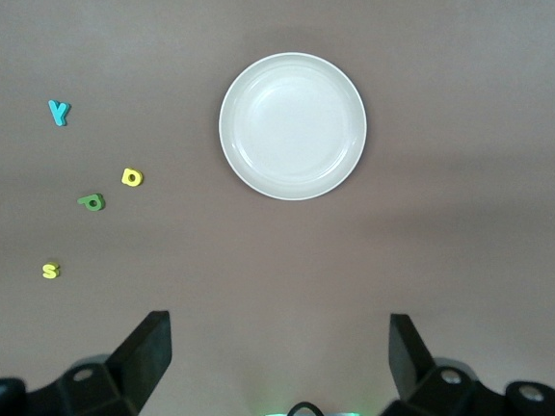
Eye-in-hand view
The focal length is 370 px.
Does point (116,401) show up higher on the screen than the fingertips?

no

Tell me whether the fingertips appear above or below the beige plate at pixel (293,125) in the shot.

below

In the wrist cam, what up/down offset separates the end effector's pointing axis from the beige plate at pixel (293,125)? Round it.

up by 10 centimetres

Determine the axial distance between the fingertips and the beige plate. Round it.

about 37 centimetres

